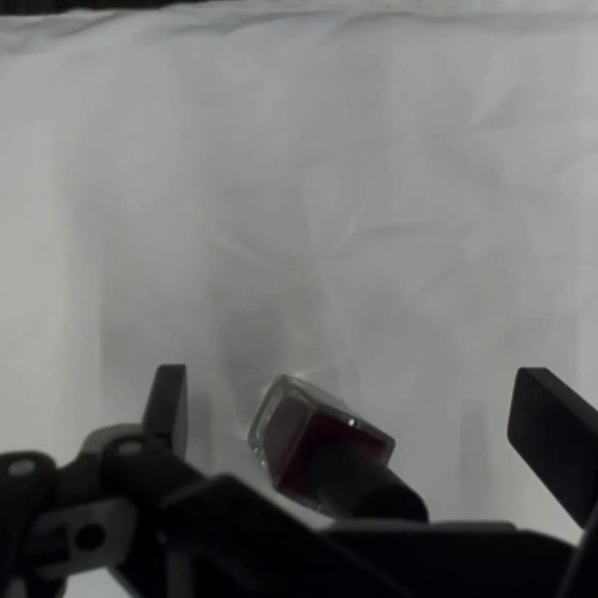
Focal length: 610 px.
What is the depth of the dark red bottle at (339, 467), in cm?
16.7
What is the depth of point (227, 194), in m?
0.197
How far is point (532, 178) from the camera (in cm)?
21.1
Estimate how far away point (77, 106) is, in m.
0.189
